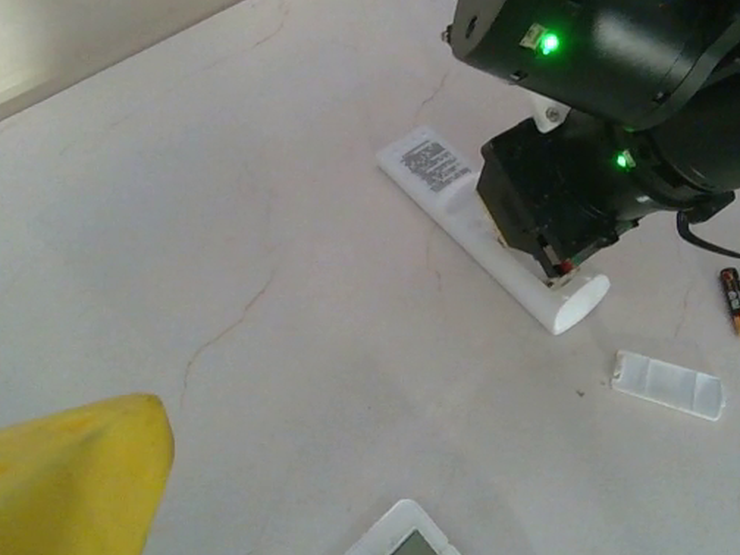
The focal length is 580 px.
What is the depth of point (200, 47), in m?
0.51
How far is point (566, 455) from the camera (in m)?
0.31
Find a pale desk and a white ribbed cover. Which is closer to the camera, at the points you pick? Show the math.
Pale desk: at (198, 222), depth ≈ 40.1 cm
White ribbed cover: at (668, 383), depth ≈ 32.6 cm
Comparison: 32.6 < 40.1
Closer: white ribbed cover
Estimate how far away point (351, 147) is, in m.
0.44
